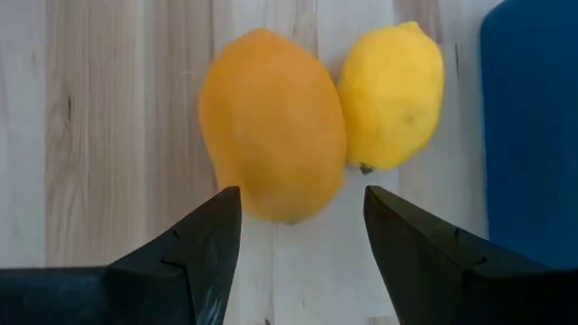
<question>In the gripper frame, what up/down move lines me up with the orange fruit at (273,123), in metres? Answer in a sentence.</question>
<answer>The up/down offset of the orange fruit at (273,123) from the tool axis, in gripper coordinates, is 0.023 meters up.</answer>
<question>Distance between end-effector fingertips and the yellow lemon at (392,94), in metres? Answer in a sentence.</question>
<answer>The yellow lemon at (392,94) is 0.058 meters away.</answer>
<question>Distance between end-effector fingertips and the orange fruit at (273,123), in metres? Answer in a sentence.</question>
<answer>The orange fruit at (273,123) is 0.030 meters away.</answer>
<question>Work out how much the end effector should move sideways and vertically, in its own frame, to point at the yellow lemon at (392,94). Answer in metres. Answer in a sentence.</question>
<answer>Move the gripper 0.037 meters to the right and 0.030 meters up.</answer>
